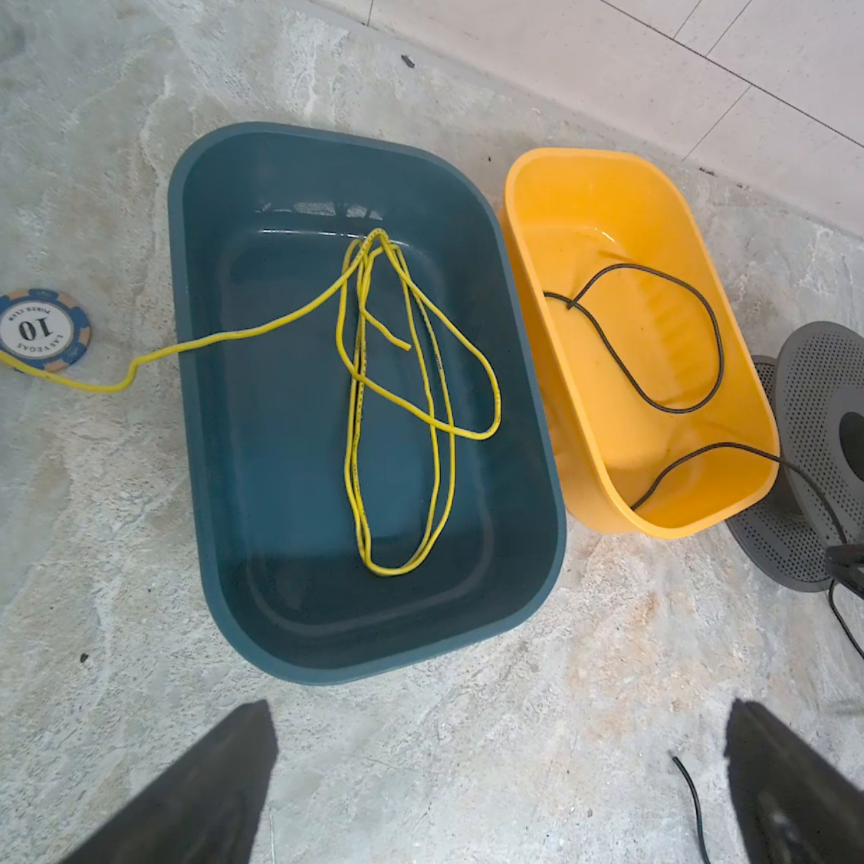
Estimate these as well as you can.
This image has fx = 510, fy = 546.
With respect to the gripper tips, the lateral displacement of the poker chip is 214 millimetres to the left.
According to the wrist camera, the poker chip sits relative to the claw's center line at 22 millimetres up.
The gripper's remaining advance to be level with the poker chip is 177 millimetres.
